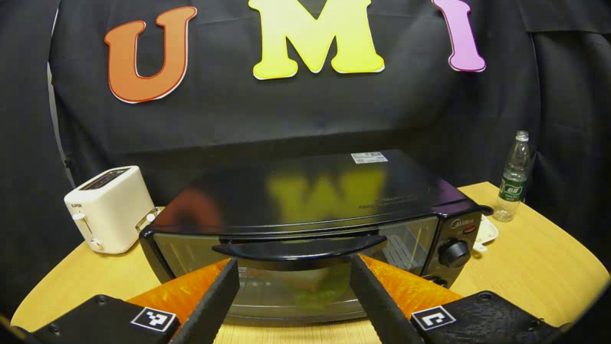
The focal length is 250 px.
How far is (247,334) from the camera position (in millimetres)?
234

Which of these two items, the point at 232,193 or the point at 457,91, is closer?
the point at 232,193

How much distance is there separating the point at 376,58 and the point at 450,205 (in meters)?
0.48

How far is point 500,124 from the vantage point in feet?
1.88

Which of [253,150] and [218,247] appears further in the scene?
[253,150]

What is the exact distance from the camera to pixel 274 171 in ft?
1.02

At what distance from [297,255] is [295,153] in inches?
16.79

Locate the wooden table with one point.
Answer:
(546, 266)

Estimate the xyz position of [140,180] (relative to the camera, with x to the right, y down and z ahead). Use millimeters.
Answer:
(-382, 28, 476)

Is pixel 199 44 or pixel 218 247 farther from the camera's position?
pixel 199 44

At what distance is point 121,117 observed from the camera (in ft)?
1.65

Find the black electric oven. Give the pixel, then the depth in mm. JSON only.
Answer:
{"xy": [308, 213], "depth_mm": 199}

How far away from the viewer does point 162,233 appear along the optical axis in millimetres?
174

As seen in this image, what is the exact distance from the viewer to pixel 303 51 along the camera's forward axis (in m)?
0.51

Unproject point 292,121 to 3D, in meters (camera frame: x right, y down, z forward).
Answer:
(-0.029, -0.129, 0.544)

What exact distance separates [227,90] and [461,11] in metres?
0.72

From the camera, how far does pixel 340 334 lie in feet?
0.76

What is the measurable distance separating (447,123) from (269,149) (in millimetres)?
477

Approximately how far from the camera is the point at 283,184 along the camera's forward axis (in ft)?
0.87
